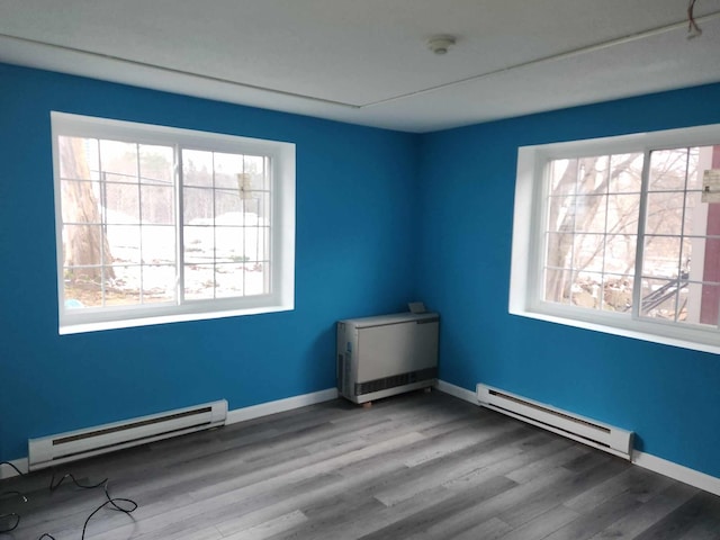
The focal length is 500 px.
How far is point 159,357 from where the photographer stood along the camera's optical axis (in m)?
3.44

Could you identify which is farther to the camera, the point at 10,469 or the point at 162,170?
the point at 162,170

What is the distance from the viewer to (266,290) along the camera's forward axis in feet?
13.6

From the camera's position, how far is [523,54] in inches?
95.6

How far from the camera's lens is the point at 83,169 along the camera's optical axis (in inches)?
128

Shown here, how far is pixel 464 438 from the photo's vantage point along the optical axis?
366cm

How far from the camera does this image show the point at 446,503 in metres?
2.80

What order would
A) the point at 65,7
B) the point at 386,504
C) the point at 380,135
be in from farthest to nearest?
the point at 380,135 → the point at 386,504 → the point at 65,7

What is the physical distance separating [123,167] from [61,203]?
45 centimetres

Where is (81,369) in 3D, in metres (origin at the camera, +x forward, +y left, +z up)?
(3.15, 1.75, -0.63)

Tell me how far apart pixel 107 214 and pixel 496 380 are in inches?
127

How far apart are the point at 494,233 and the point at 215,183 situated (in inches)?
89.3

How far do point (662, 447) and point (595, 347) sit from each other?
720mm

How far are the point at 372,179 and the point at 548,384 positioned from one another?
7.33ft

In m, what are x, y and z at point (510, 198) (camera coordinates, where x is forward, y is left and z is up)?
(4.02, -1.21, 0.57)

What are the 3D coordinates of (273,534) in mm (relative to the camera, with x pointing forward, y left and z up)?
(2479, 426, -1311)

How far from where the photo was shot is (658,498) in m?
2.89

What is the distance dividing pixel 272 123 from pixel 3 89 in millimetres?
1682

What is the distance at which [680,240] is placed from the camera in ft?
10.7

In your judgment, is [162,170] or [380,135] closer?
[162,170]

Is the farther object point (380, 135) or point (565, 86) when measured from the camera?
point (380, 135)

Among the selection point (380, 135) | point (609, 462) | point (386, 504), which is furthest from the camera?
point (380, 135)

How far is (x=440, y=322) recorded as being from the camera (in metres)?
4.67
